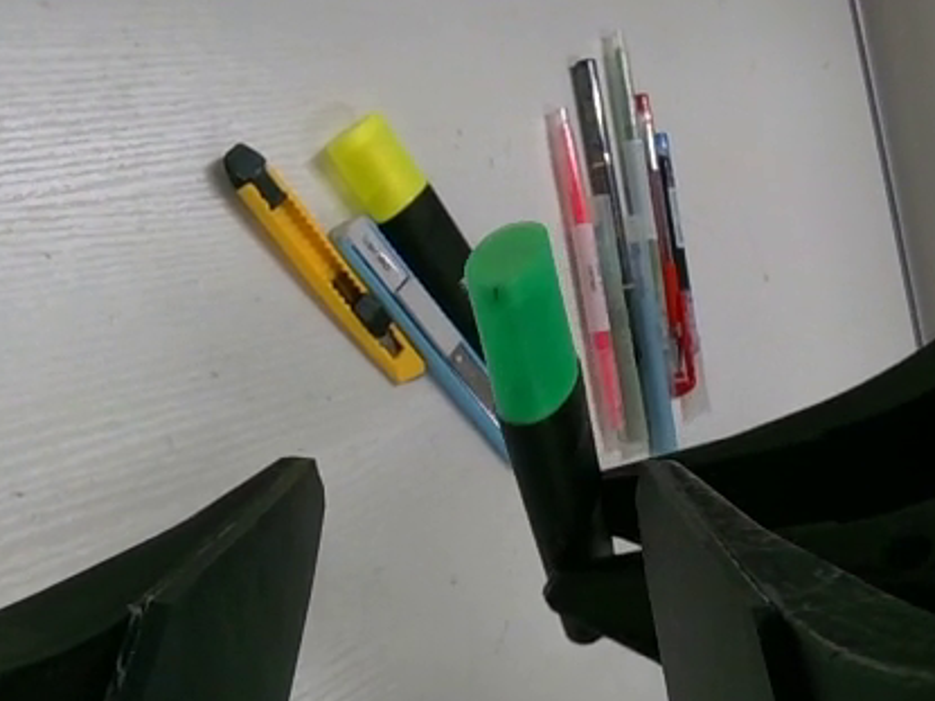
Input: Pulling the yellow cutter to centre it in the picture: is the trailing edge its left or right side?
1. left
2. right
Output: 1
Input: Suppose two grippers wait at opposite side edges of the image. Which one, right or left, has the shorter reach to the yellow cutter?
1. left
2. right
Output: 1
